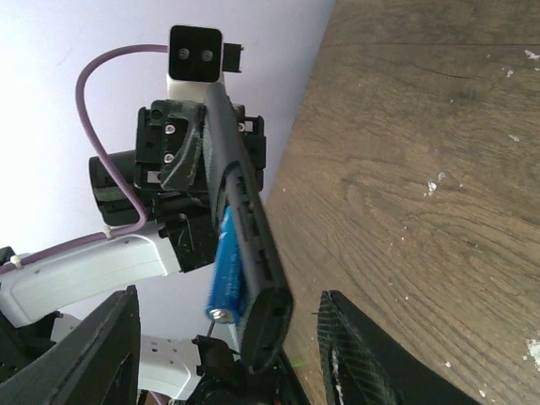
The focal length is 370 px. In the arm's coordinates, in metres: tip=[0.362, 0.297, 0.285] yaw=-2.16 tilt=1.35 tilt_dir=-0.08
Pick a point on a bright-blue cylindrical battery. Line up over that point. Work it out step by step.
Bright-blue cylindrical battery: at (225, 269)
Spot straight below the gripper: (243, 311)
Gap right in the picture ≈ 0.005 m (measured parallel to the ground, though from here the point appears left of the landing spot)
Gap up in the picture ≈ 0.009 m
Picture right, in the arm's axes = (cos(yaw), sin(yaw)) = (cos(-2.16), sin(-2.16)) = (-0.556, -0.831)
Picture up, in the arm's axes = (-sin(yaw), cos(yaw)) = (0.831, -0.556)
Move = gap right × picture right + gap up × picture up = 0.005 × (-0.556, -0.831) + 0.009 × (0.831, -0.556) = (0.005, -0.009) m
New position = tip + move = (0.362, 0.297) + (0.005, -0.009) = (0.367, 0.288) m
Length of the move = √(0.005² + (-0.009)²) = 0.010 m
Lined up already (within 0.02 m)? 0.010 < 0.02, so yes
